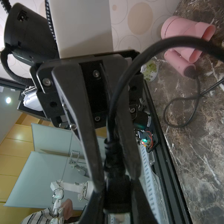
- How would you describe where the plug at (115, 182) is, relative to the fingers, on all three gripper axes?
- 0.1 in to the left, 0.6 in up, 0.4 in back
